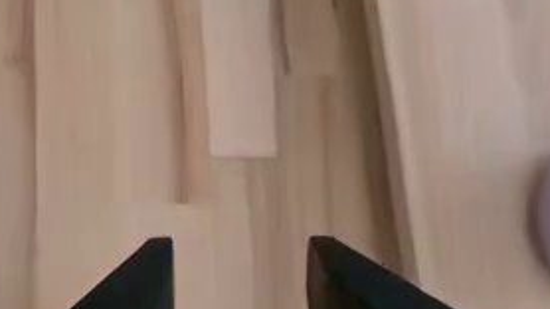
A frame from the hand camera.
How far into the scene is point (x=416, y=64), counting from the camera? about 368 mm
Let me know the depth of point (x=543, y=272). about 380 mm
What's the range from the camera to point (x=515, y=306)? about 367 mm
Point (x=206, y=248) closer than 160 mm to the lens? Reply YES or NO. NO
